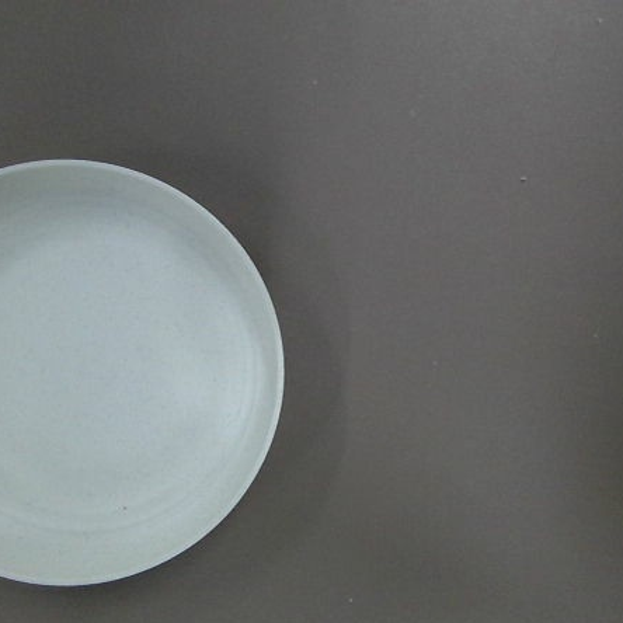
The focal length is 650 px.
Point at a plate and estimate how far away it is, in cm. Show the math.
Pixel: (86, 372)
Endpoints: (94, 163), (94, 584)
Size in the image = 584 - 163 = 421 px
Real size ~ 19.7 cm
Distance = focal length * real size / size in the image = 650 * 19.7 / 421 = 30.4 cm
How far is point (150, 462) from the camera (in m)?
0.329
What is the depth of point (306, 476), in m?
0.339
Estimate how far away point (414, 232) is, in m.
0.342
